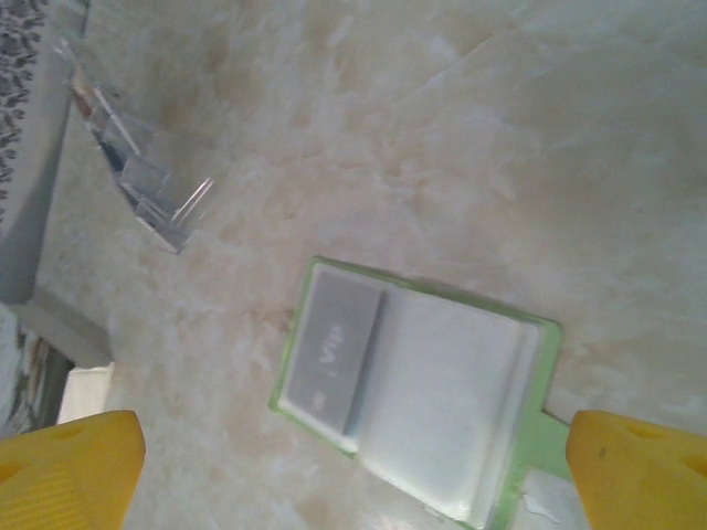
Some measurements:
(1) From where this photo was taken, how far away is point [54, 24]?
Solution: 64.8cm
(2) How far into the scene is point [259, 417], counting from the camera?
Solution: 29.8cm
(3) I want to know how far point [597, 247] is from the camera.
Solution: 19.0cm
(4) Can you tell if point [73, 424] is closer to the camera than point [376, 388]?
Solution: yes
(5) Compute the depth of point [50, 292] in camera coordinates.
Solution: 55.7cm
